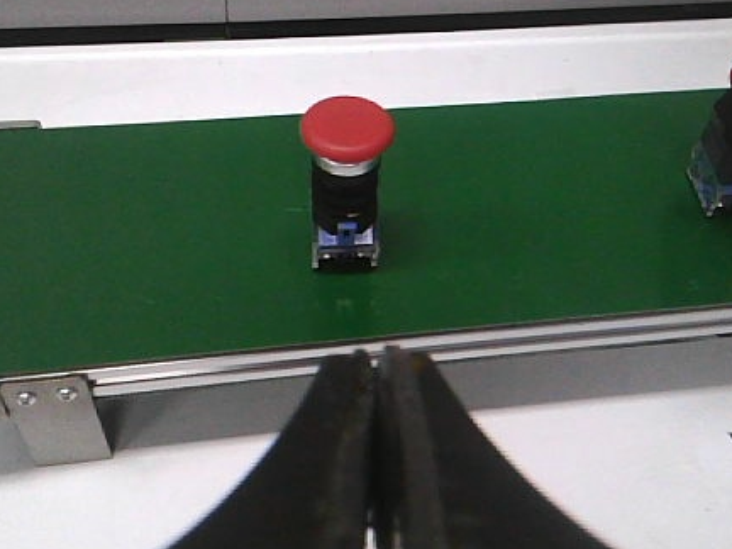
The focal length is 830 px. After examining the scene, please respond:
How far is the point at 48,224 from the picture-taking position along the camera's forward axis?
1.270 ft

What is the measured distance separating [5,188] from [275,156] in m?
0.13

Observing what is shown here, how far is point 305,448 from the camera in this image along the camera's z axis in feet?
0.30

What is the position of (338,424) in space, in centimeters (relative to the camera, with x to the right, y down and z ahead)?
(-0.3, 1.7, 9.7)

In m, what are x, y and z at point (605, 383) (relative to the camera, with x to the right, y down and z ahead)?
(0.122, 0.055, 0.428)

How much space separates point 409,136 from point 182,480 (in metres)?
0.20

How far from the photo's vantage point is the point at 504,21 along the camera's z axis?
0.61 m

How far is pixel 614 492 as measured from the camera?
391 mm

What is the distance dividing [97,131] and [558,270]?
24.2 centimetres

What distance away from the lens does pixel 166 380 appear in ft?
1.15

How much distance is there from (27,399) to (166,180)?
123 millimetres

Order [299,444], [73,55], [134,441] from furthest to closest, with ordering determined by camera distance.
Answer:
[73,55], [134,441], [299,444]

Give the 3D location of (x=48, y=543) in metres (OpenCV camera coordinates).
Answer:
(-0.134, 0.113, 0.364)

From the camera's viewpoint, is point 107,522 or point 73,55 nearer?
point 107,522

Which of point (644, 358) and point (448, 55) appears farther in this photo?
point (448, 55)

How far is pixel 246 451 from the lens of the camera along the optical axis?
39.4 centimetres

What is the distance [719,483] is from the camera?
39.5 cm

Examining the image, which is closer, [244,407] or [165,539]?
[165,539]

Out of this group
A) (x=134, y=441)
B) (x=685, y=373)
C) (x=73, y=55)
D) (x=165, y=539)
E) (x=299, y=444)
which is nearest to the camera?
(x=299, y=444)

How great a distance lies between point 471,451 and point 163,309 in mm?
286

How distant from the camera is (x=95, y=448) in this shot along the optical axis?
378 mm

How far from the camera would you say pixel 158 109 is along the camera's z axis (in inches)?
21.25

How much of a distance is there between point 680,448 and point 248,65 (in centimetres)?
36.7
